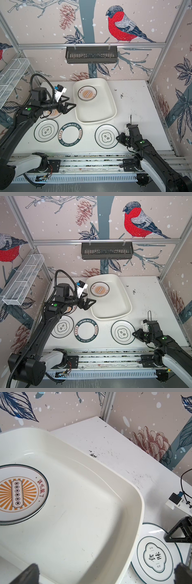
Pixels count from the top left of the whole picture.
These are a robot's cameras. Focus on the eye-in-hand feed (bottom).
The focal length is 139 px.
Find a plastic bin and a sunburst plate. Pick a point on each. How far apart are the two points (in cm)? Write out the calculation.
Plastic bin: at (80, 530), depth: about 39.7 cm
Sunburst plate: at (8, 494), depth: about 37.9 cm
Offset across the image: about 21.6 cm
Depth offset = 39.7 - 37.9 = 1.8 cm
Total distance = sqrt(offset across the image^2 + depth offset^2) = sqrt(21.6^2 + 1.8^2) = 21.7 cm
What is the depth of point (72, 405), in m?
0.645
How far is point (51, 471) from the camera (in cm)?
48.2
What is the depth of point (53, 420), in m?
0.611
